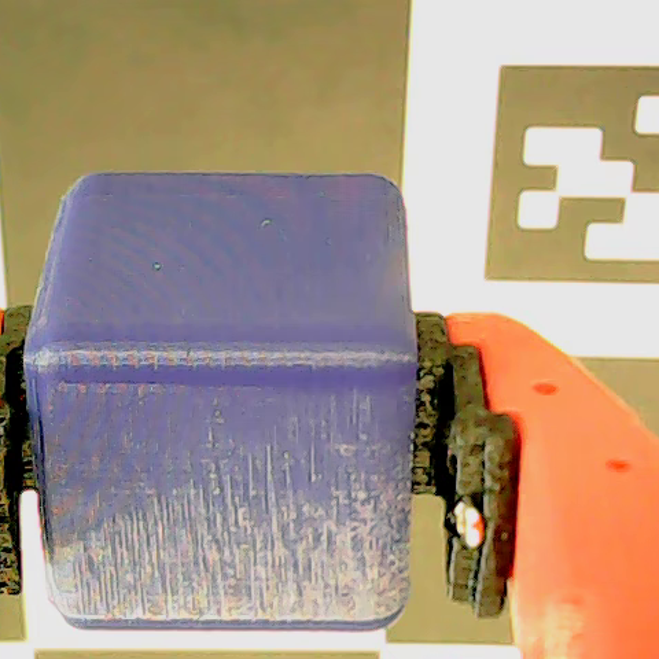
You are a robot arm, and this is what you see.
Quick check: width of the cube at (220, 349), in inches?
1.8

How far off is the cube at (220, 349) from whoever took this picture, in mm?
106

